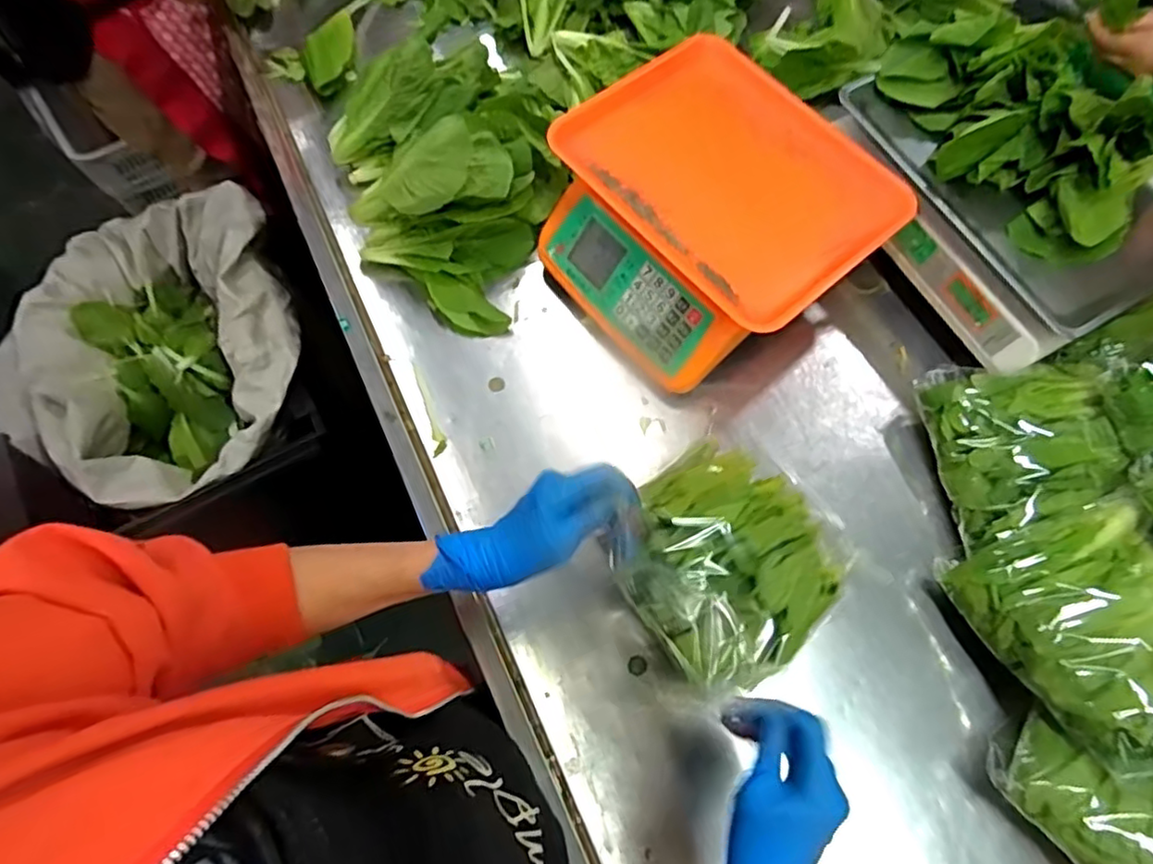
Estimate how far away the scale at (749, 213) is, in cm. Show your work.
Edges: (576, 306), (811, 107)
True span ≈ 31.1 cm
Span in pixels = √((811 - 576)² + (306 - 107)²) = 308 px
Focal length ≈ 630 px
Depth = focal length · true span / span in pixels = 630 · 31.1 / 308 = 63.6 cm
